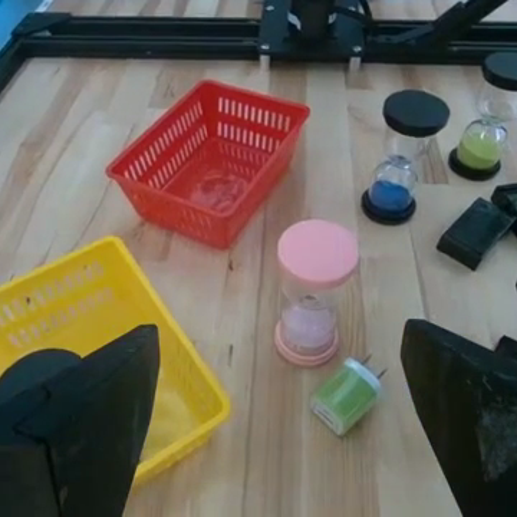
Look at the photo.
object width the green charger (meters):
0.029
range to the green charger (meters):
0.275
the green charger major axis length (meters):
0.042
